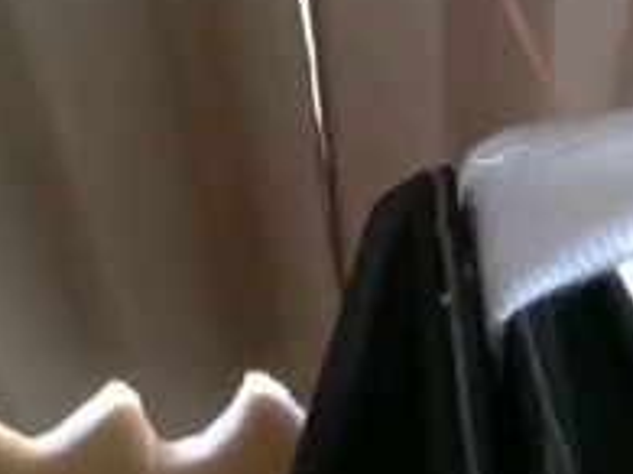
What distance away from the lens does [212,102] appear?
38.29 inches

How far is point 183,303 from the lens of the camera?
3.934 ft

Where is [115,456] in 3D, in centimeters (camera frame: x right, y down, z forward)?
(-25.2, 27.7, 135.8)

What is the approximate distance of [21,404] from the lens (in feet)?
4.248

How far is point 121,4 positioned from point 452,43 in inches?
11.74

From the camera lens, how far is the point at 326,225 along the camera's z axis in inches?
41.70

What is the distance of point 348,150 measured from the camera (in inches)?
39.51

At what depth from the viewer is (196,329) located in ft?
4.059

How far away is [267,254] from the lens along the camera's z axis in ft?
3.712

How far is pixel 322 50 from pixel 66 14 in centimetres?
21.0

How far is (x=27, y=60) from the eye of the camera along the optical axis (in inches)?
35.38

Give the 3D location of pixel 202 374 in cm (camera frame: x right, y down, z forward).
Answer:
(-13.6, 16.7, 130.2)

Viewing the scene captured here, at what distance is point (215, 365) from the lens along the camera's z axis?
129.2cm

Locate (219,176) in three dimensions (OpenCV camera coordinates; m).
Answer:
(-0.093, -0.060, 1.049)

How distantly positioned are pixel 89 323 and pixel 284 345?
0.739ft
